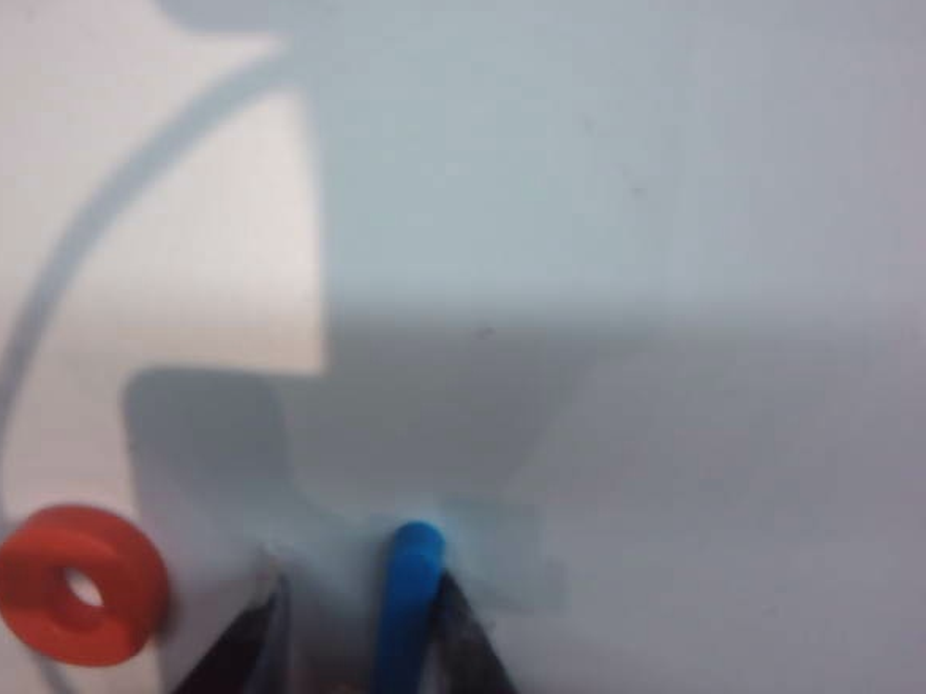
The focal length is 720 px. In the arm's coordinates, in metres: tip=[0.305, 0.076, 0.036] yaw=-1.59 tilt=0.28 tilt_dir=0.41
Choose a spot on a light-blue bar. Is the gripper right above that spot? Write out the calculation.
Light-blue bar: at (413, 599)
Spot straight below the gripper: (372, 561)
Offset right in the picture ~ 0.006 m
Offset up in the picture ~ -0.002 m
Picture right, in the arm's axes = (cos(yaw), sin(yaw)) = (cos(-1.59), sin(-1.59)) = (-0.019, -1.000)
Picture up, in the arm's axes = (-sin(yaw), cos(yaw)) = (1.000, -0.019)
Move = offset right * picture right + offset up * picture up = 0.006 * (-0.019, -1.000) + (-0.002) * (1.000, -0.019) = (-0.002, -0.006) m
New position = tip + move = (0.305, 0.076) + (-0.002, -0.006) = (0.303, 0.070) m
Distance to move = sqrt((-0.002)**2 + (-0.006)**2) = 0.006 m
Lined up (within 0.02 m)? 0.006 < 0.02, so yes
